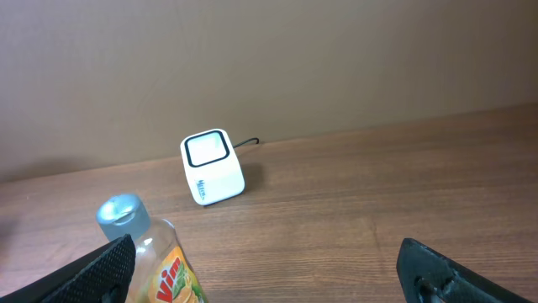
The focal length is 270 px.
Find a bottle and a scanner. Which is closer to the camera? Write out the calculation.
Bottle: pixel (155, 257), depth ≈ 20.4 cm
Scanner: pixel (213, 167), depth ≈ 45.2 cm
Compare the depths: 20.4 < 45.2
Closer: bottle
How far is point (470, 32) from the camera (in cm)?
50.5
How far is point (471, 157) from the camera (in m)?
0.435
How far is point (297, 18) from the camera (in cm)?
52.0
